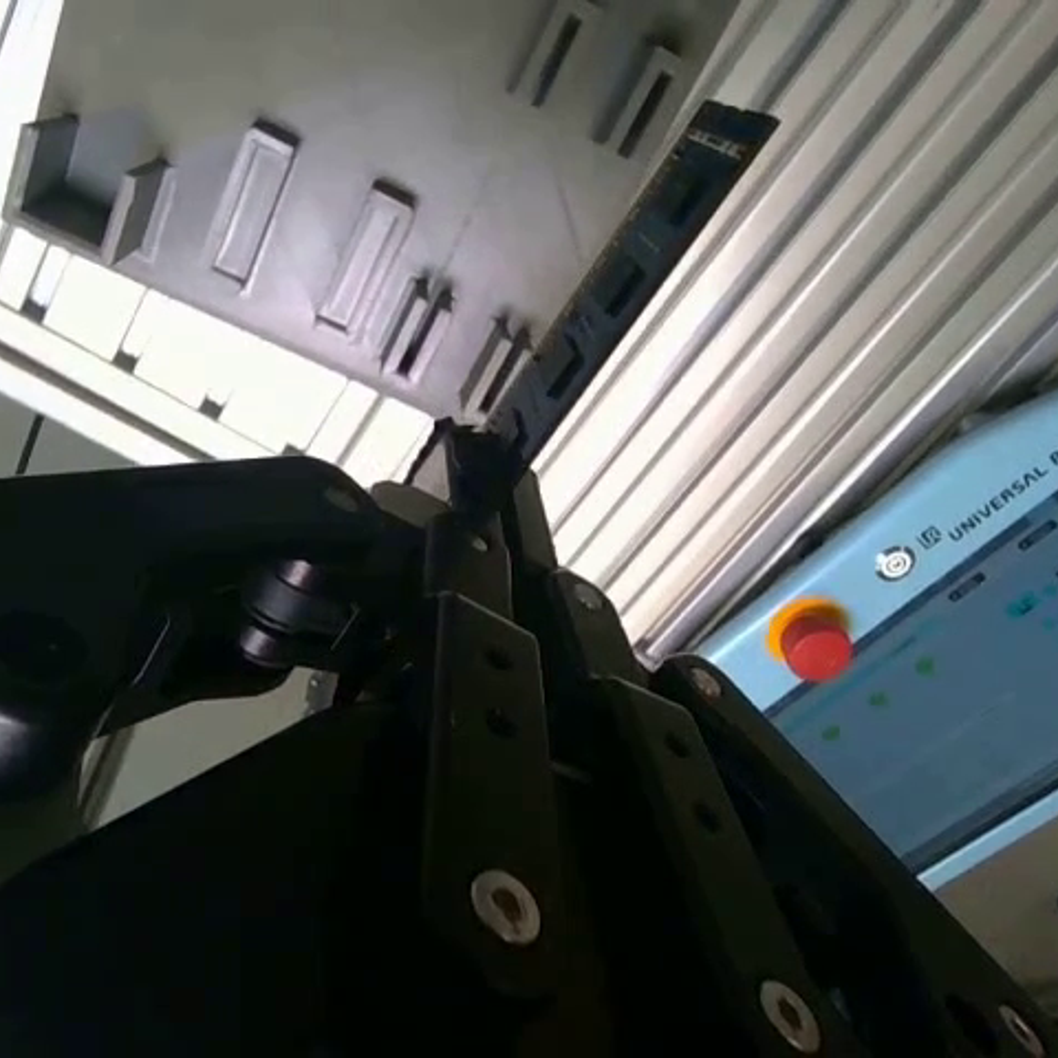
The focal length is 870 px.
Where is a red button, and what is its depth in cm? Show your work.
Position in the image: (816, 644)
Opposite edges: (781, 646), (851, 646)
Span in pixels = 851 - 781 = 70 px
True span ≈ 2.9 cm
Distance from the camera = focal length · true span / span in pixels = 870 · 2.9 / 70 = 36.0 cm
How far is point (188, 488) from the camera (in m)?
0.099
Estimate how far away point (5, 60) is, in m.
0.308
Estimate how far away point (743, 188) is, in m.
0.335
